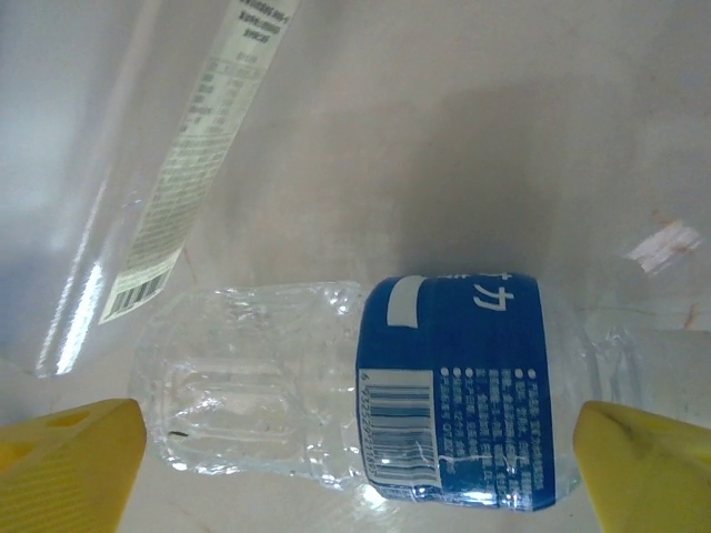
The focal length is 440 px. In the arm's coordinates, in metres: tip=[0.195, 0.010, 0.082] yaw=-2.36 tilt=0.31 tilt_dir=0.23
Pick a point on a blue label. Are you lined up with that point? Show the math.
Blue label: pixel (444, 400)
Going straight down, the gripper lands at: (367, 403)
Offset right in the picture ≈ 0.016 m
Offset up in the picture ≈ 0.004 m
Picture right, in the arm's axes = (cos(yaw), sin(yaw)) = (cos(-2.36), sin(-2.36)) = (-0.710, -0.704)
Picture up, in the arm's axes = (-sin(yaw), cos(yaw)) = (0.704, -0.710)
Move = offset right × picture right + offset up × picture up = 0.016 × (-0.710, -0.704) + 0.004 × (0.704, -0.710) = (-0.009, -0.014) m
Goal = tip + move = (0.195, 0.010) + (-0.009, -0.014) = (0.186, -0.004) m
Length of the move = √((-0.009)² + (-0.014)²) = 0.017 m
Lined up (within 0.02 m)? 0.017 < 0.02, so yes
